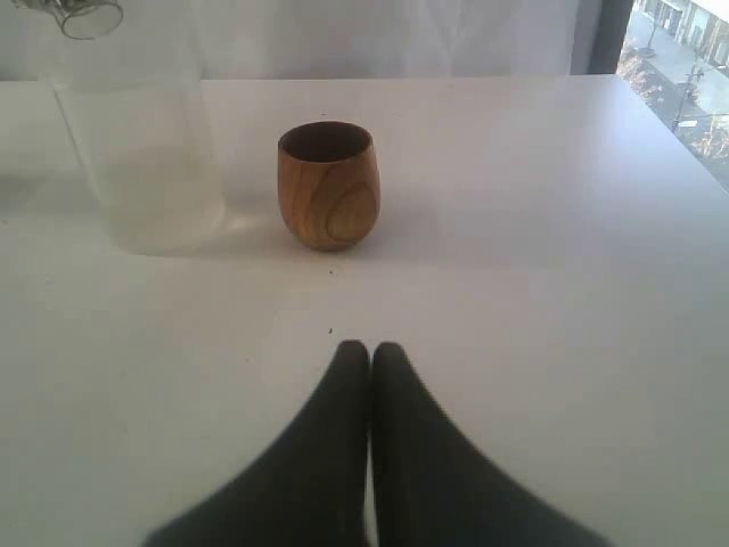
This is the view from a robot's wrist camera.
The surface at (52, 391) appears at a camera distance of 35 cm.
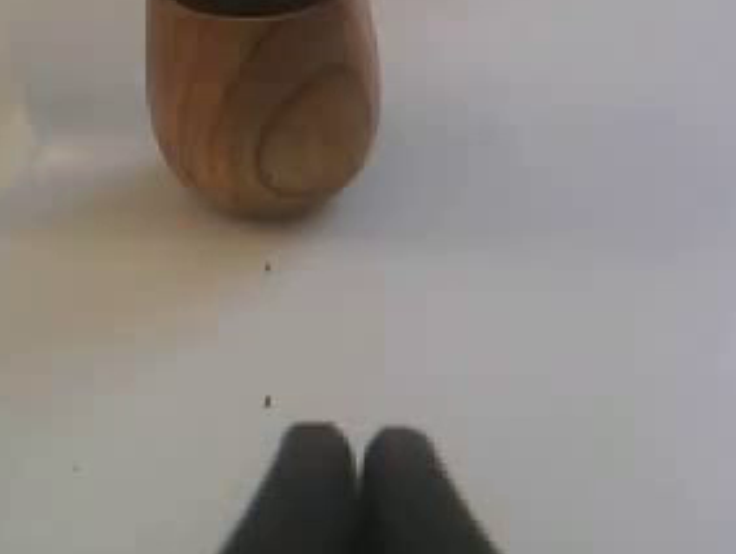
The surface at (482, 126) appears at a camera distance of 51 cm.
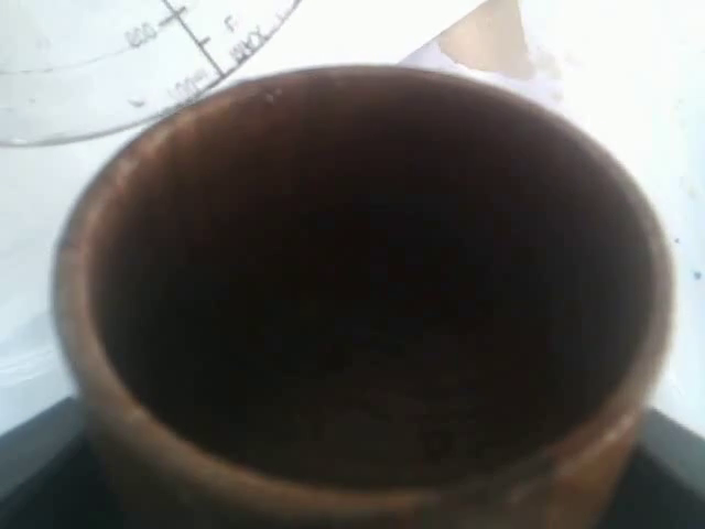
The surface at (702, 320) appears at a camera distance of 48 cm.
